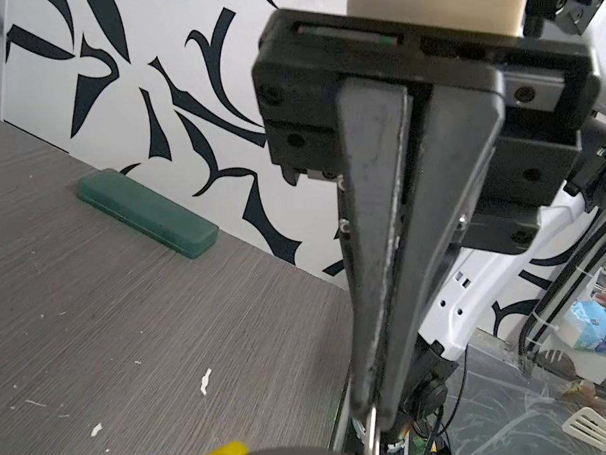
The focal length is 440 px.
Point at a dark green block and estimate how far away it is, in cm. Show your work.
Position in the image: (126, 199)
Opposite edges: (85, 177), (210, 246)
Apparent size = sqrt((210 - 85)^2 + (246 - 177)^2) = 143 px
Actual size ≈ 20.4 cm
Depth = focal length * actual size / apparent size = 440 * 20.4 / 143 = 62.8 cm
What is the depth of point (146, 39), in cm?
69.3
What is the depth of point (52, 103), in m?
0.756
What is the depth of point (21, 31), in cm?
71.4
